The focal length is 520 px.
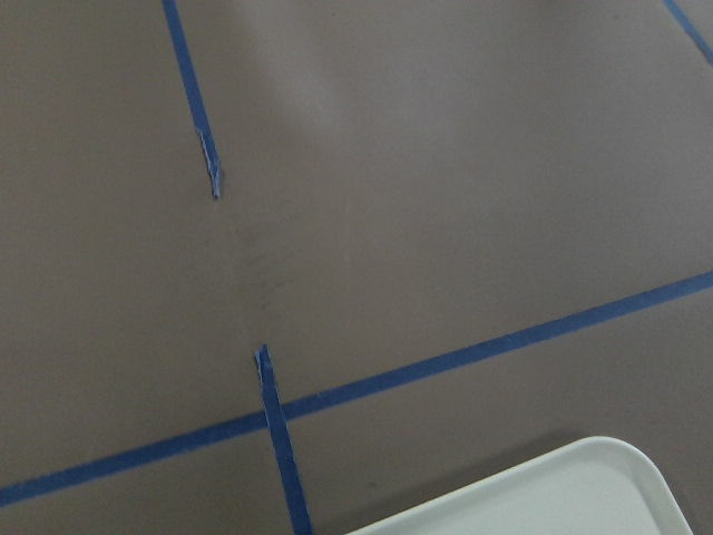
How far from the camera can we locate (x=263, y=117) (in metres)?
0.359

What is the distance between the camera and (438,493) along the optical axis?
0.898ft

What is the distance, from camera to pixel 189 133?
0.351m

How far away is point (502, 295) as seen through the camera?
318 mm

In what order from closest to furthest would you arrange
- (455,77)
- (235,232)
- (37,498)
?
1. (37,498)
2. (235,232)
3. (455,77)

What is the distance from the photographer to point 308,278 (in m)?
0.316

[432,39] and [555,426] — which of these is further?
[432,39]

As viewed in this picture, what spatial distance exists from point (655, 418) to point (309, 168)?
25.8 centimetres

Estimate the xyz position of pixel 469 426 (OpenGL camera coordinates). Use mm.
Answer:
(62, -86, -287)

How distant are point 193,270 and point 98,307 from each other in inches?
2.26

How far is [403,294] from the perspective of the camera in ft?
1.034

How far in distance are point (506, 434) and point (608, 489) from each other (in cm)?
6.0

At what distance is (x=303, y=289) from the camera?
0.313 metres

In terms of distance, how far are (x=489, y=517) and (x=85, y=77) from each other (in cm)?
38.4

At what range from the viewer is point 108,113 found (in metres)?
0.355

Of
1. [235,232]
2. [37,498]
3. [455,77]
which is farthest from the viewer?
[455,77]

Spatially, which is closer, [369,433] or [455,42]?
[369,433]

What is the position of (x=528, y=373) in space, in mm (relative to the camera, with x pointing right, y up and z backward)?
(99, -60, -300)

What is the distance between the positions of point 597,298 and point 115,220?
304mm

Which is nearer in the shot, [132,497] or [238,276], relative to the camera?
[132,497]

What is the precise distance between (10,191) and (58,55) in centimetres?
11.3

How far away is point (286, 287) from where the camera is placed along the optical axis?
0.314 m

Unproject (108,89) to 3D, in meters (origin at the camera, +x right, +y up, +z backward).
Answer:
(-0.174, 0.126, -0.362)
